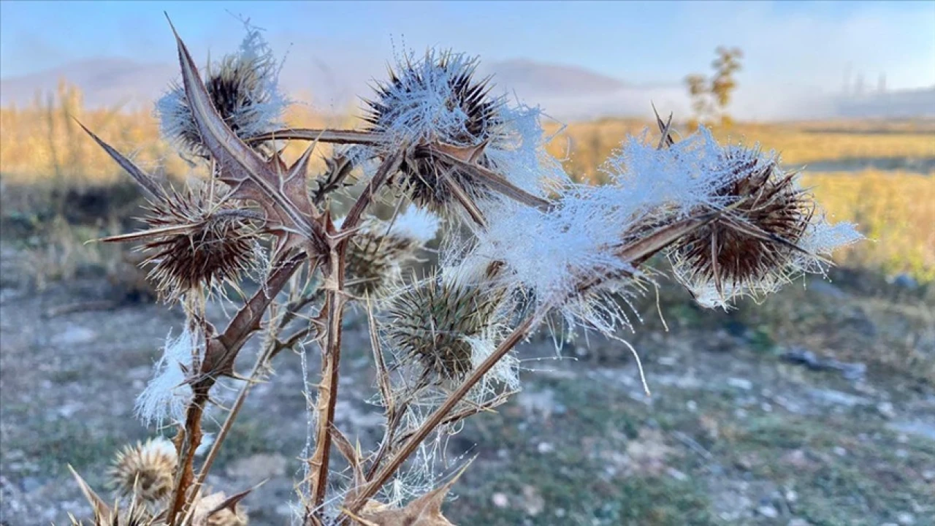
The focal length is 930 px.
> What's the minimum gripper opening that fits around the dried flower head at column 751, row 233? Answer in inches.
1.7 inches.
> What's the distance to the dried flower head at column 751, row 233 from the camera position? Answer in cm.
23.8 centimetres.
